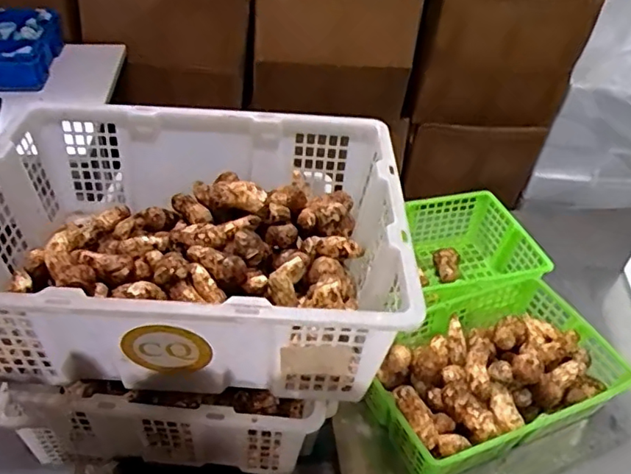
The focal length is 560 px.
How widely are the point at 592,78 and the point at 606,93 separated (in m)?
0.09

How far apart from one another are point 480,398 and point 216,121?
50.5 cm

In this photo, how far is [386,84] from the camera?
187.5 cm

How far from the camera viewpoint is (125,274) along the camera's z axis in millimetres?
649

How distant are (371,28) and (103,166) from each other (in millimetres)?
1214

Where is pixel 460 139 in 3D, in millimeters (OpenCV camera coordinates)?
(514, -346, 2048)

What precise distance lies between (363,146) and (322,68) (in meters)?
1.15

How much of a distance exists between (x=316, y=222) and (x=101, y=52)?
1.23 meters

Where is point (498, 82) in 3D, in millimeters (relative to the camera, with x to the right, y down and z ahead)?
(605, -515, 1931)

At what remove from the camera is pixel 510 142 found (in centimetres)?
203.9

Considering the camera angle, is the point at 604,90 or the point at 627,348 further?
the point at 604,90

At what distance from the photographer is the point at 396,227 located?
587 millimetres

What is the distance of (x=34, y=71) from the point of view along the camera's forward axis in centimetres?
137.0

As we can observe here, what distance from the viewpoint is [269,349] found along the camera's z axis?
526 millimetres

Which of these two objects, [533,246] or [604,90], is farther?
[604,90]

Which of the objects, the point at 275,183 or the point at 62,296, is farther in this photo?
the point at 275,183

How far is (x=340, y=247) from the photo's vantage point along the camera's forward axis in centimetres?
69.4

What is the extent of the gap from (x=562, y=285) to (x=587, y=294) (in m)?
0.05

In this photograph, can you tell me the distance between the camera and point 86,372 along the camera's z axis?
57.6 centimetres

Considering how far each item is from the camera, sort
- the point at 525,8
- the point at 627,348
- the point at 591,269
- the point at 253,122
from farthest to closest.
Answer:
the point at 525,8 → the point at 591,269 → the point at 627,348 → the point at 253,122

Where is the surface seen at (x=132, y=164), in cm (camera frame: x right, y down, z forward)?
(-26.0, -10.3, 77.9)

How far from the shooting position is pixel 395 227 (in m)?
0.59

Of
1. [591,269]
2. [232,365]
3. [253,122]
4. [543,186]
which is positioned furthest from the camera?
[543,186]
